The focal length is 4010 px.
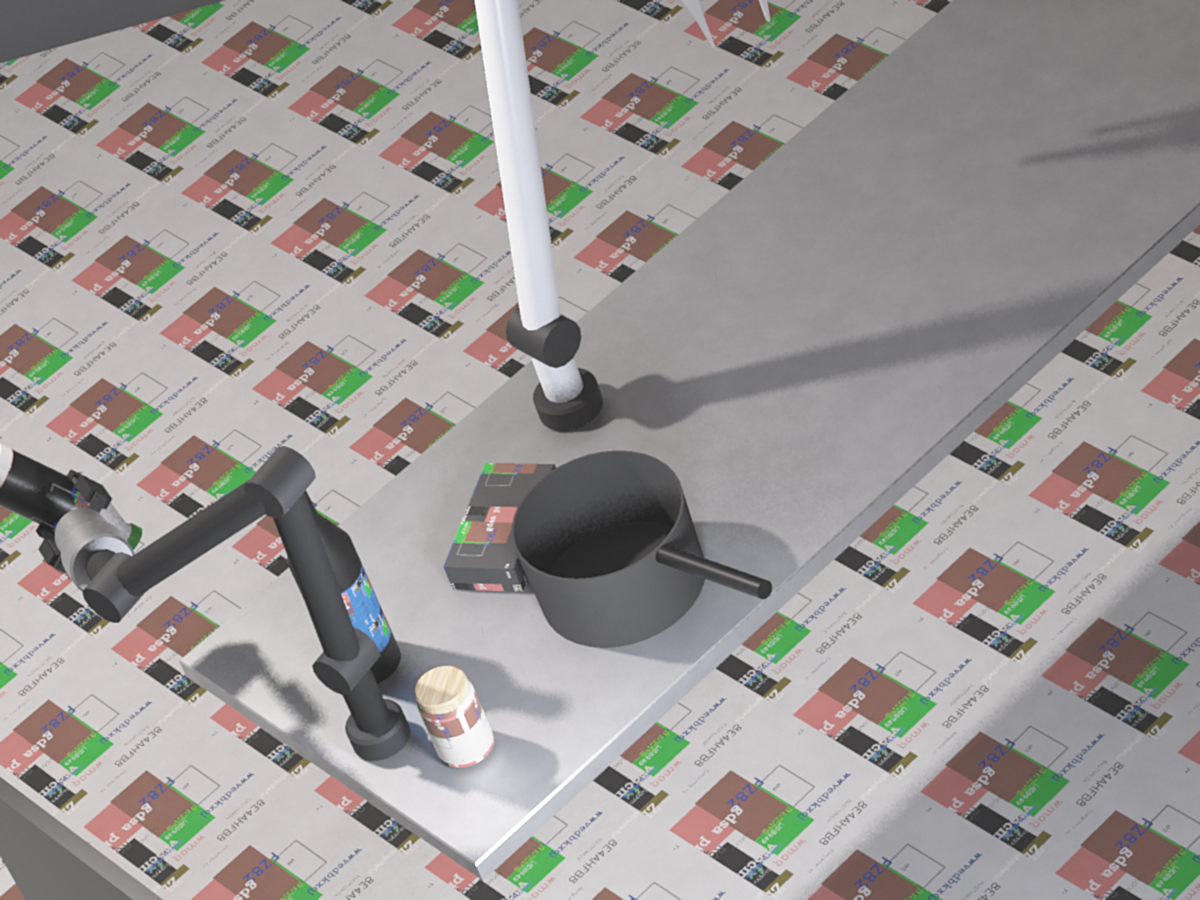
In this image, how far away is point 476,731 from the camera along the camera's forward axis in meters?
4.390

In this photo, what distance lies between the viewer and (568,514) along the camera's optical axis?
4.594 m

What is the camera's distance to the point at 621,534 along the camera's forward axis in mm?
4611

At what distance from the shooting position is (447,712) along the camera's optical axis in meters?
4.360

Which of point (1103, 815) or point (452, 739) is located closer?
point (452, 739)

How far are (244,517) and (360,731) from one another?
0.373m

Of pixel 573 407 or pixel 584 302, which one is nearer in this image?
pixel 573 407

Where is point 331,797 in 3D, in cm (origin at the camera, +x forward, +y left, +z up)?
(543.1, 36.3, -47.0)

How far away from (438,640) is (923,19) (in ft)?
6.715

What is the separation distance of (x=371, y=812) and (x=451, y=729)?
1047mm

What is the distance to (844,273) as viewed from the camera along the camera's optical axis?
190.31 inches

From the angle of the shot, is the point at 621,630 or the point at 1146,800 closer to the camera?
the point at 621,630

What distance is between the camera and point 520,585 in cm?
458.5

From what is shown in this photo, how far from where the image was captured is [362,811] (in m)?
5.398

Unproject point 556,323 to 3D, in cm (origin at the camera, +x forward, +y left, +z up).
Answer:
(466.7, 5.1, 14.7)

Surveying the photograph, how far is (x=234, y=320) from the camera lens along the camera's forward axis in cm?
620.3

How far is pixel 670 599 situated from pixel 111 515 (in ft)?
2.108
